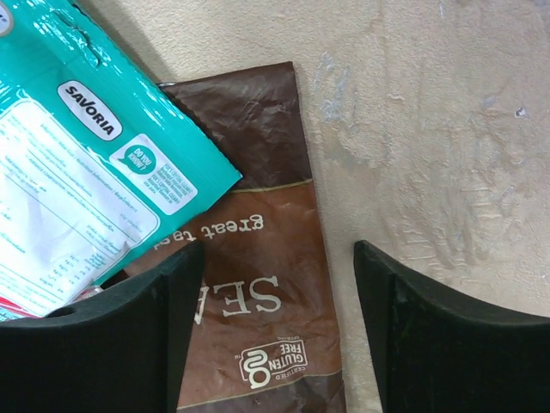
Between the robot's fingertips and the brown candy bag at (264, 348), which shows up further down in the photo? In the photo, the brown candy bag at (264, 348) appears further down.
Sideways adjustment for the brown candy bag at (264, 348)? Looks like 0.7 cm left.
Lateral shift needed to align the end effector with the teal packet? I'd say 5.8 cm left.
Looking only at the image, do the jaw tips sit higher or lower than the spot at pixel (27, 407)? The jaw tips are higher in the image.
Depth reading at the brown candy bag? That's 15.9 cm.
